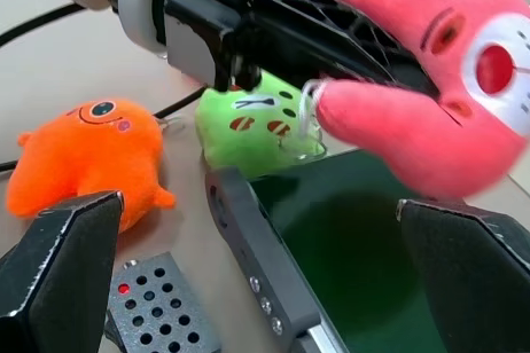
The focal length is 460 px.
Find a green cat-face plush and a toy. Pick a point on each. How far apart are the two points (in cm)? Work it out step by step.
Green cat-face plush: at (248, 131), depth ≈ 27.2 cm
Toy: at (104, 146), depth ≈ 26.4 cm
Difference in the image plane ≈ 8.4 cm
Depth difference = 27.2 − 26.4 = 0.8 cm
Distance = √(difference in the image plane² + depth difference²) = √(8.4² + 0.8²) = 8.4 cm
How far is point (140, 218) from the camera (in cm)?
26.0
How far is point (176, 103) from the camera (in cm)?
34.7
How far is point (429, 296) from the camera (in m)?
0.09
